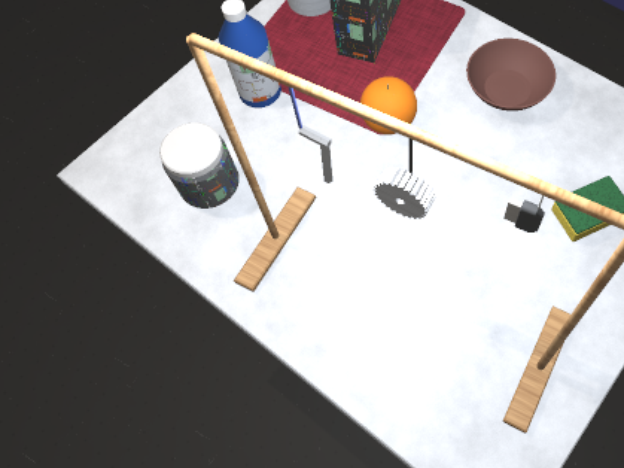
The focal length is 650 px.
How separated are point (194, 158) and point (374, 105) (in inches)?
10.00

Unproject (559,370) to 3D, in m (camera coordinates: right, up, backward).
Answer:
(0.305, -0.169, -0.771)

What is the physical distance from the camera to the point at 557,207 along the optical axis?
84.0 cm

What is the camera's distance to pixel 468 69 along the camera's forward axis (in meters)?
0.937

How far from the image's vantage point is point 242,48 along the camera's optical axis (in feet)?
2.924

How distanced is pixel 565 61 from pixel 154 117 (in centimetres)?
64.5

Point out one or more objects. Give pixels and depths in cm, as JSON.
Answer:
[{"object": "bottle", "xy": [253, 45], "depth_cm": 89.3}, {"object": "jar", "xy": [198, 166], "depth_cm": 85.5}]

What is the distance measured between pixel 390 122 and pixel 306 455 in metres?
1.342

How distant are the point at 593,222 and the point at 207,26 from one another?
184.7cm

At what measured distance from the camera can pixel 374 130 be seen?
36.63 inches

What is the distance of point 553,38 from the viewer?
7.009 ft

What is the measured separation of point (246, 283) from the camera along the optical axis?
86.7 centimetres

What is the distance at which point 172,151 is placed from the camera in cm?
87.1

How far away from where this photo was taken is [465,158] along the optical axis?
0.466 m

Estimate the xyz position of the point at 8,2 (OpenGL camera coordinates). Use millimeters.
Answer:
(-1099, 850, -2509)
